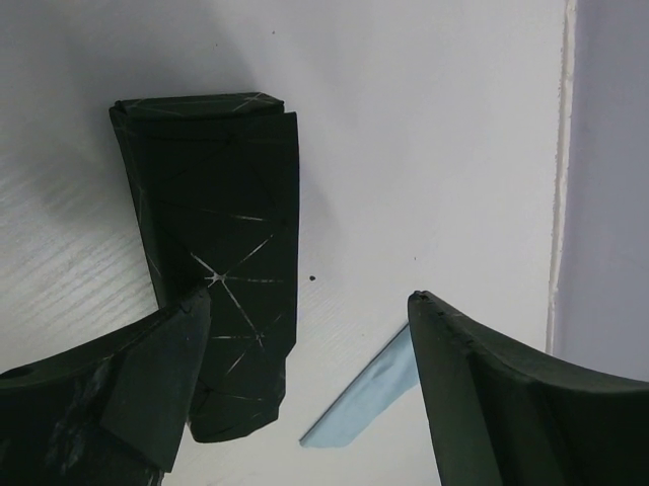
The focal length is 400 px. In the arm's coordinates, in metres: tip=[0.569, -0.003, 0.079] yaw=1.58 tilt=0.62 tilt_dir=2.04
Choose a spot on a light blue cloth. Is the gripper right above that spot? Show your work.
Light blue cloth: at (388, 377)
Where the gripper would land: (288, 273)
Error right in the image ≈ 0.096 m
Error up in the image ≈ -0.169 m
Image right, in the arm's axes = (cos(yaw), sin(yaw)) = (cos(1.58), sin(1.58)) = (-0.009, 1.000)
Image up, in the arm's axes = (-sin(yaw), cos(yaw)) = (-1.000, -0.009)
Move = error right · image right + error up · image up = 0.096 · (-0.009, 1.000) + (-0.169) · (-1.000, -0.009) = (0.168, 0.098) m
Goal = tip + move = (0.569, -0.003) + (0.168, 0.098) = (0.737, 0.095) m
Length of the move = √(0.168² + 0.098²) = 0.194 m
Lined up (within 0.02 m)? 0.194 ≥ 0.02, so no
